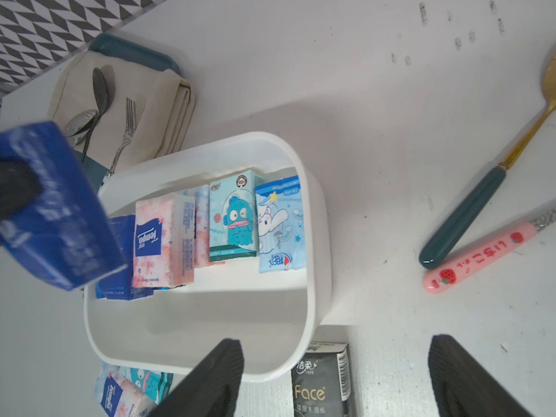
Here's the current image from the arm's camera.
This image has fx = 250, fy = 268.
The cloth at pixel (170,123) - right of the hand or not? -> no
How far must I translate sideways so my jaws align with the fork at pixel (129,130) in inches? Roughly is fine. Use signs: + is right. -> -10
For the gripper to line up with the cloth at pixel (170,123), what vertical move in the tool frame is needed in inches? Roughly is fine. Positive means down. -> -1
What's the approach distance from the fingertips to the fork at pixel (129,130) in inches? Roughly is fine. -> 10
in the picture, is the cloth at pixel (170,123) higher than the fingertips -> yes
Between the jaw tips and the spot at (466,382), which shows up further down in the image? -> the spot at (466,382)
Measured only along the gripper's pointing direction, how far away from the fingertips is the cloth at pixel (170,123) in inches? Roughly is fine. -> 10
